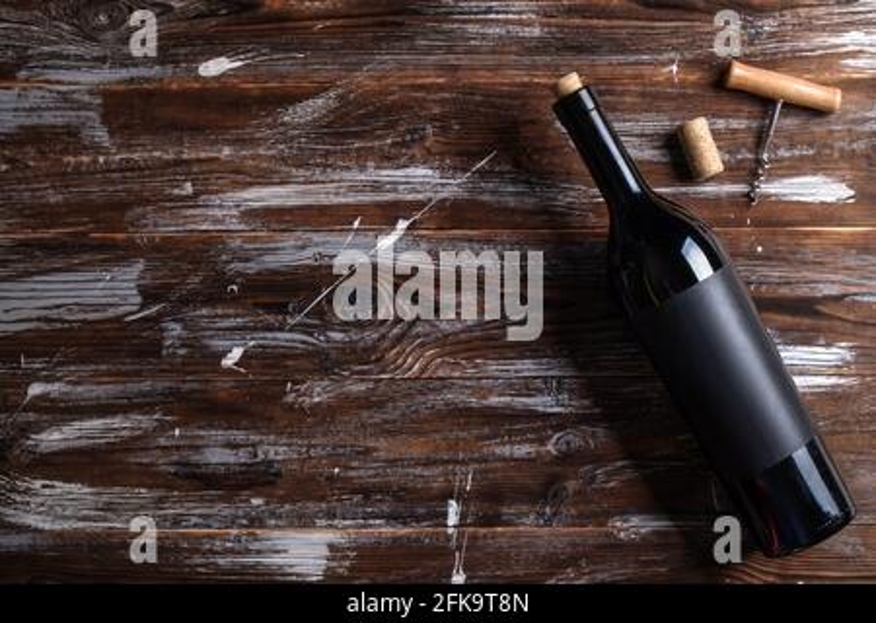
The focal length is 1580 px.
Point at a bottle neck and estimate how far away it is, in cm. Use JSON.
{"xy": [600, 148], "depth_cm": 95.6}
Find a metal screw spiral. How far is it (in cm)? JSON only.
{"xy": [764, 154], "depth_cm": 103.0}
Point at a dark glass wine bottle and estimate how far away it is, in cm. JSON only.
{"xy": [711, 347], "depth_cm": 94.2}
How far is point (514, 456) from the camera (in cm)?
103.9
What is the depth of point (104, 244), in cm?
104.8
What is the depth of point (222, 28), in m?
1.046
